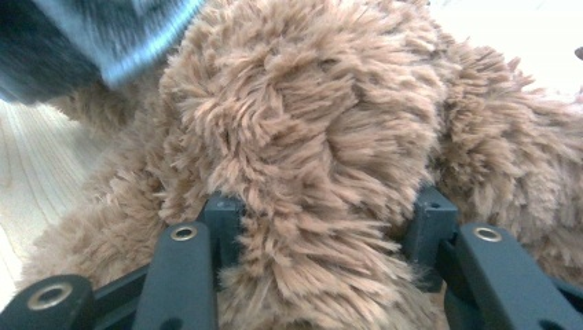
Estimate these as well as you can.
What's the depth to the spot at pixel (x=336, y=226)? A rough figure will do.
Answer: 7 cm.
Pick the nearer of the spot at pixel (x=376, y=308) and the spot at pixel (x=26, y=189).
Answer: The spot at pixel (x=376, y=308).
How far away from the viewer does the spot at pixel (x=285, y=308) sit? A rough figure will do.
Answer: 7 cm.
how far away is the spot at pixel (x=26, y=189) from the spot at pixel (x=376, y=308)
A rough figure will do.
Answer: 23 cm.
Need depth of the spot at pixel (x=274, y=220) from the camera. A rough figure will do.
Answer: 7 cm.
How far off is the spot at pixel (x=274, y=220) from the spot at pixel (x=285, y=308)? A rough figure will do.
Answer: 2 cm.
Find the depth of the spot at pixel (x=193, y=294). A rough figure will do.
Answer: 5 cm.
